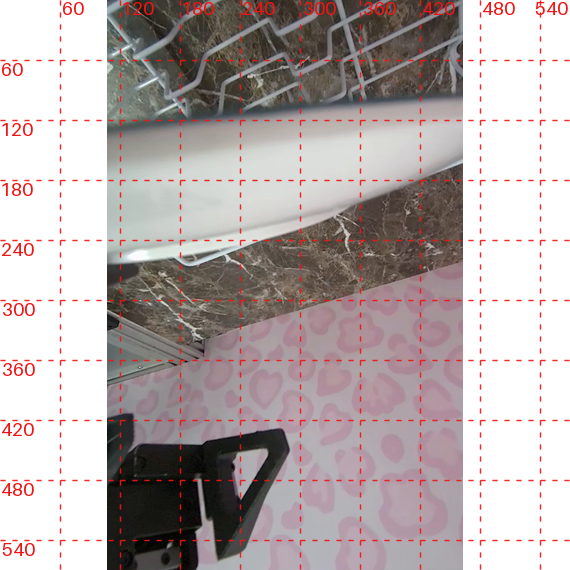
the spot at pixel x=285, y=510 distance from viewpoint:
54.9 cm
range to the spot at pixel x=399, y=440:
52.3 cm
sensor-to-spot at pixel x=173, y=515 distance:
22.1 cm
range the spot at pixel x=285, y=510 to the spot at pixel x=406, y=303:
40.8 cm
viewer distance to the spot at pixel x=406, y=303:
61.5 cm
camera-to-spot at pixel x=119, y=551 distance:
18.6 cm
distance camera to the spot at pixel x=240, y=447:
23.1 cm
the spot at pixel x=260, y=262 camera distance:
47.8 cm
